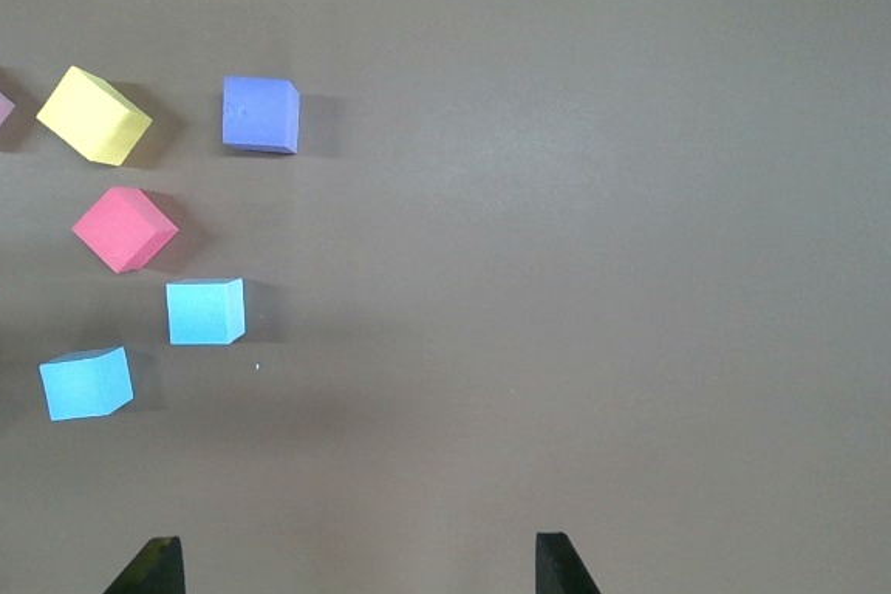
Input: So how far away from us is the light blue cube seen at (204, 305) in this picture?
Output: Roughly 57.9 centimeters
Input: Depth to the red block seen at (122, 228), please.
Output: Roughly 56.8 centimeters
Input: Planning a pinch grasp on the light blue cube seen at (204, 305): how wide is it?
Output: Roughly 7.1 centimeters
